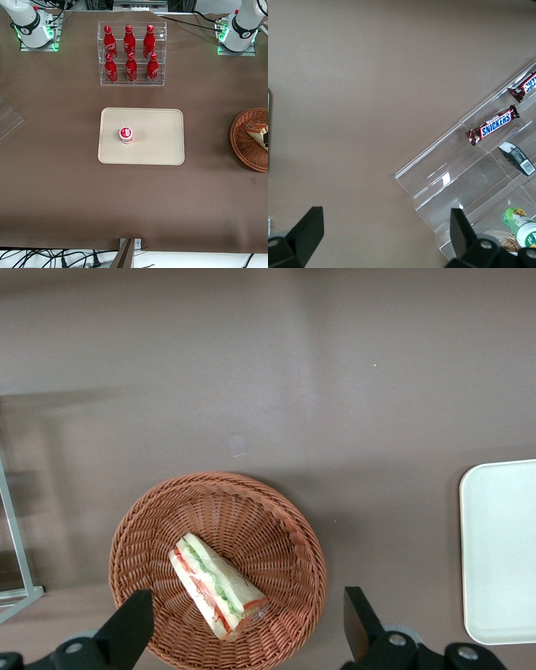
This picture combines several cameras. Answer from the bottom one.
At full length, the sandwich at (216, 584) measures close to 13.2 centimeters.
The breadth of the sandwich at (216, 584) is about 6.3 centimeters.
